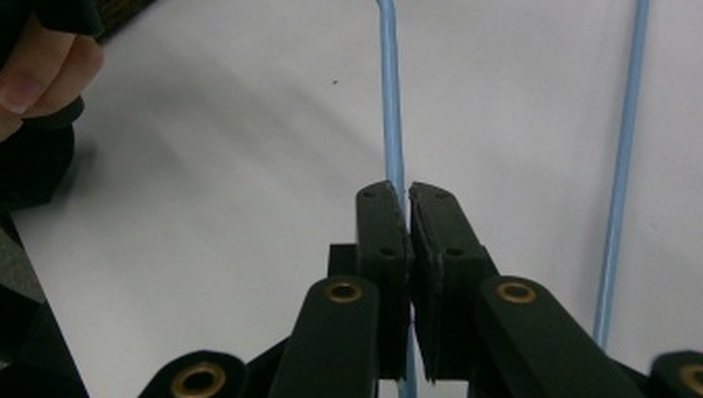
Depth estimate for the spot at [189, 334], please. A rough figure will do.
18 centimetres
How far is the spot at [220, 30] to the spot at [189, 334]? A rough figure will do.
16 centimetres
Can you tell if the spot at [220, 30] is closer to the camera than the spot at [229, 220]?
No
